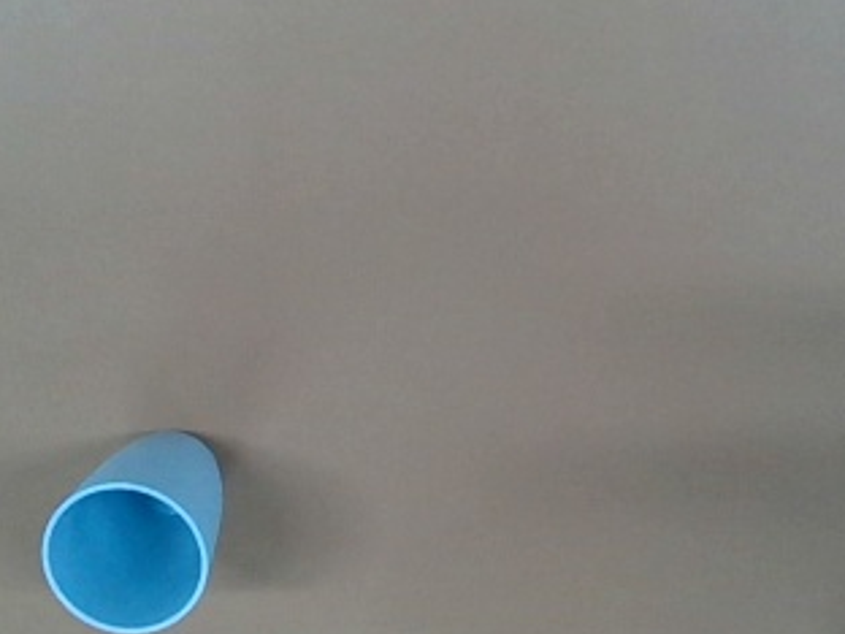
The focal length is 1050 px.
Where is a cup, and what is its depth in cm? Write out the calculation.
Pixel: (131, 543)
Endpoints: (73, 611), (218, 465)
Size in the image = sqrt((218 - 73)**2 + (611 - 465)**2) = 206 px
True size ~ 10.6 cm
Depth = focal length * true size / size in the image = 1050 * 10.6 / 206 = 54.0 cm
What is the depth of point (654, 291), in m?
0.565
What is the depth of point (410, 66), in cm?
53.7
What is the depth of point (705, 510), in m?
0.596
